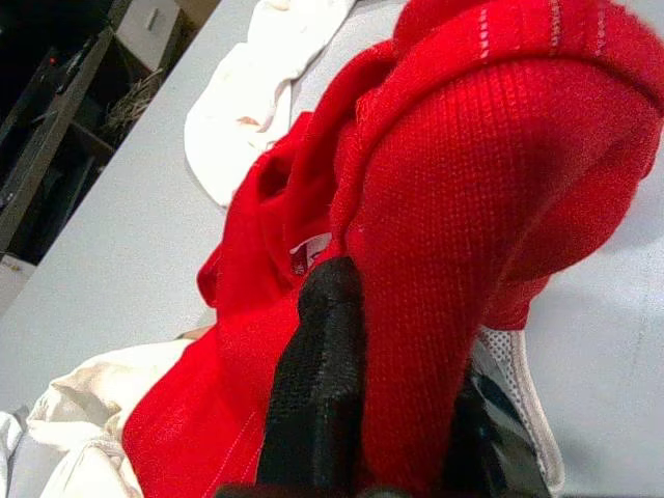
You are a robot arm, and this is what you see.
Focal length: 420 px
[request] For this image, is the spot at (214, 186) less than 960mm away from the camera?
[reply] Yes.
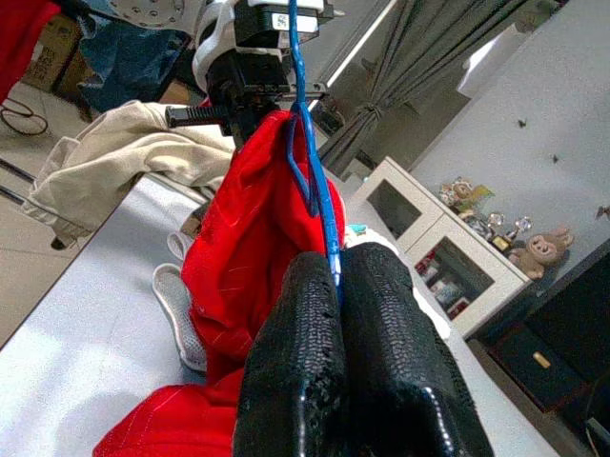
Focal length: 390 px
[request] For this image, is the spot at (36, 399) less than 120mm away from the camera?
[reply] No.
